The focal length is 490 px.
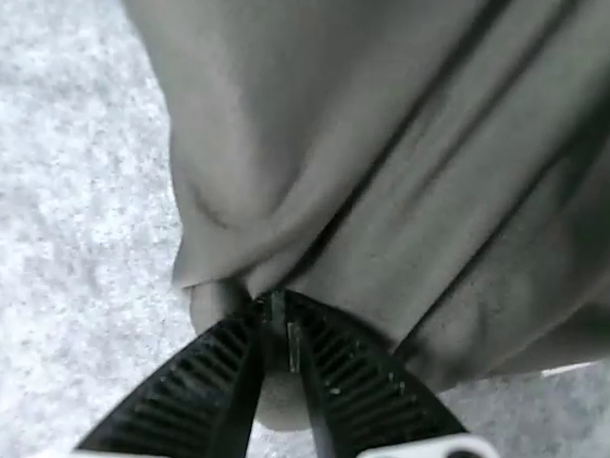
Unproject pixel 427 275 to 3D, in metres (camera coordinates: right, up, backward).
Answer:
(0.030, -0.011, -0.120)

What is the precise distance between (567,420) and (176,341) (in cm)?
11.5

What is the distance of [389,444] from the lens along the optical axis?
0.08 m

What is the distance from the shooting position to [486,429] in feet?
0.48

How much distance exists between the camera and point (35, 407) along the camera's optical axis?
14.0 cm

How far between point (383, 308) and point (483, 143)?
46 mm

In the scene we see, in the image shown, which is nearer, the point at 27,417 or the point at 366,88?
the point at 366,88

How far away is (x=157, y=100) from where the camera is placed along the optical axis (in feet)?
0.39

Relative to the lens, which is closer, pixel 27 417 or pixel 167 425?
pixel 167 425

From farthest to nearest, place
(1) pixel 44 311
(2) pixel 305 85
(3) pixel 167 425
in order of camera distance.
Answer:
1. (1) pixel 44 311
2. (2) pixel 305 85
3. (3) pixel 167 425

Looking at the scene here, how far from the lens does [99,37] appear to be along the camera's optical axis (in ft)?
0.38

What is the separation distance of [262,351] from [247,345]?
11mm

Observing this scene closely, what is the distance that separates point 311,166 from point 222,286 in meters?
0.04

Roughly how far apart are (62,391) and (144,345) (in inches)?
1.08

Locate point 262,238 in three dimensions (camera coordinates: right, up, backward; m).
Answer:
(-0.010, -0.002, -0.120)

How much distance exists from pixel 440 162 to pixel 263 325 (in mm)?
57

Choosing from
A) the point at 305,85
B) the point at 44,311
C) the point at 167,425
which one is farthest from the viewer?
the point at 44,311

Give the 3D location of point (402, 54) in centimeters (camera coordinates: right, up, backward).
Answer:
(2.2, 3.9, -11.2)

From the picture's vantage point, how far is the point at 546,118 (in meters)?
0.12

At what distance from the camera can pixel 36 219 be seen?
4.96 inches

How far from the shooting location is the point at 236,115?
0.366ft

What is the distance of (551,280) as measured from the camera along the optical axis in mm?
118

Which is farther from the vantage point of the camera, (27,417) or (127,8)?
(27,417)
